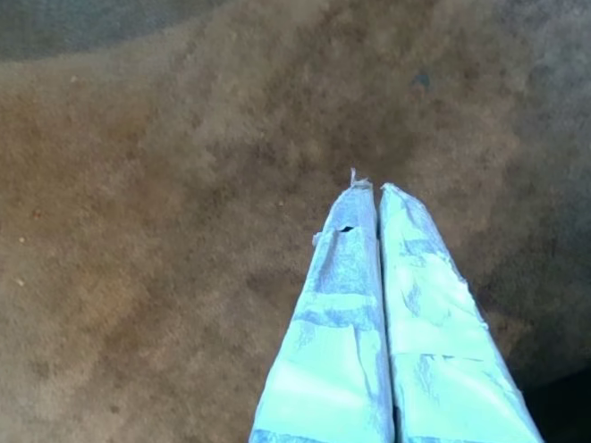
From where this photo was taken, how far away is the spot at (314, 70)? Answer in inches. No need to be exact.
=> 20 inches
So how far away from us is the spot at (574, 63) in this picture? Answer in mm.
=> 490 millimetres
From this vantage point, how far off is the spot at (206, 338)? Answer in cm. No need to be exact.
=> 58 centimetres
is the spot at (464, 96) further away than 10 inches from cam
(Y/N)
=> Y
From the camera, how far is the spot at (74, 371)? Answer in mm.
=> 600 millimetres
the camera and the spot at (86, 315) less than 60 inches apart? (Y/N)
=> Y
